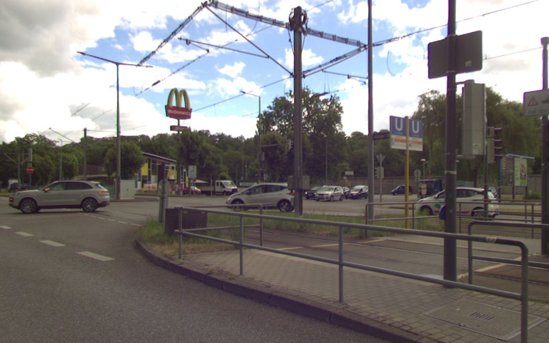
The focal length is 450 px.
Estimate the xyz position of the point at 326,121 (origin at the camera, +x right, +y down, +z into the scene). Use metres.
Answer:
(7.76, -7.14, 67.14)

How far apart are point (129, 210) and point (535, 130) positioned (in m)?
47.9

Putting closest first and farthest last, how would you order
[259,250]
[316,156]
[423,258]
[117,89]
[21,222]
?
[423,258] → [259,250] → [21,222] → [117,89] → [316,156]

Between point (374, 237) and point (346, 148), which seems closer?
point (374, 237)

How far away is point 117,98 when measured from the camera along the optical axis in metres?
37.5

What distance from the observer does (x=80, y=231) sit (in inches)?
580

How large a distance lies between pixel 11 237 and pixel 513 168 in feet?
134

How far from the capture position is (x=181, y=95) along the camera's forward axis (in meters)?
66.0

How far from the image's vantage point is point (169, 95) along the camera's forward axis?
214ft

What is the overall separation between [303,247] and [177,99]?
193 ft

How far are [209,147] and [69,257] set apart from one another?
180 ft

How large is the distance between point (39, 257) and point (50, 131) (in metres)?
41.5

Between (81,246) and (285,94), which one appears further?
(285,94)

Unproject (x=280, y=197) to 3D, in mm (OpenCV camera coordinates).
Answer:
(308, 1363, 24295)

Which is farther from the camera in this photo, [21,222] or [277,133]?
[277,133]

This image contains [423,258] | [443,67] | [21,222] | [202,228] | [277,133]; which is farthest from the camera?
[277,133]

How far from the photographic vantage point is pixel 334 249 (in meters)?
9.69

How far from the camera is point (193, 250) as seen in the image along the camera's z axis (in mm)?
9235

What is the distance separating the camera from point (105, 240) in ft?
41.0

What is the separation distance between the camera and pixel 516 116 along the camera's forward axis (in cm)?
5658

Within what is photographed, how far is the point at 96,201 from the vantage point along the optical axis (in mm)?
24357

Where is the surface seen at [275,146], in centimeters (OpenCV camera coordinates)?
(15, -329, 6043)

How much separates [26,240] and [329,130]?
58.4m
